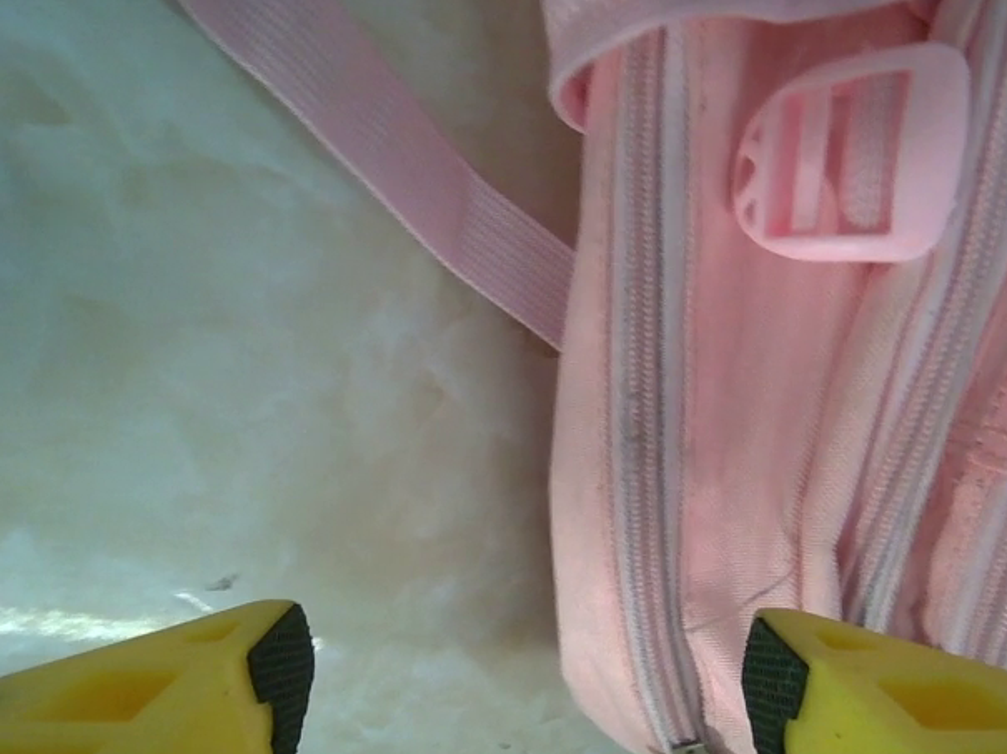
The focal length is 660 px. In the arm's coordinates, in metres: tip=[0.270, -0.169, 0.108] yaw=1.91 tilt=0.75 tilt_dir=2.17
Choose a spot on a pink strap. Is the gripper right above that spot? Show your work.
Pink strap: pixel (416, 177)
Going straight down, the gripper lands at: (271, 458)
Gap right in the image ≈ 0.044 m
Gap up in the image ≈ 0.066 m
Image right, in the arm's axes = (cos(yaw), sin(yaw)) = (cos(1.91), sin(1.91)) = (-0.333, 0.943)
Image up, in the arm's axes = (-sin(yaw), cos(yaw)) = (-0.943, -0.333)
Move = gap right * image right + gap up * image up = 0.044 * (-0.333, 0.943) + 0.066 * (-0.943, -0.333) = (-0.077, 0.020) m
New position = tip + move = (0.270, -0.169) + (-0.077, 0.020) = (0.193, -0.149) m
Distance to move = sqrt((-0.077)^2 + 0.020^2) = 0.080 m
Lined up (within 0.02 m)? 0.080 >= 0.02, so no
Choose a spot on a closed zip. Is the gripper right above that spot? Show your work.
Closed zip: pixel (641, 410)
Going straight down, the gripper lands at: (271, 458)
Gap right in the image ≈ 0.055 m
Gap up in the image ≈ 0.017 m
Image right, in the arm's axes = (cos(yaw), sin(yaw)) = (cos(1.91), sin(1.91)) = (-0.333, 0.943)
Image up, in the arm's axes = (-sin(yaw), cos(yaw)) = (-0.943, -0.333)
Move = gap right * image right + gap up * image up = 0.055 * (-0.333, 0.943) + 0.017 * (-0.943, -0.333) = (-0.034, 0.046) m
New position = tip + move = (0.270, -0.169) + (-0.034, 0.046) = (0.236, -0.123) m
Distance to move = sqrt((-0.034)^2 + 0.046^2) = 0.057 m
Lined up (within 0.02 m)? 0.057 >= 0.02, so no
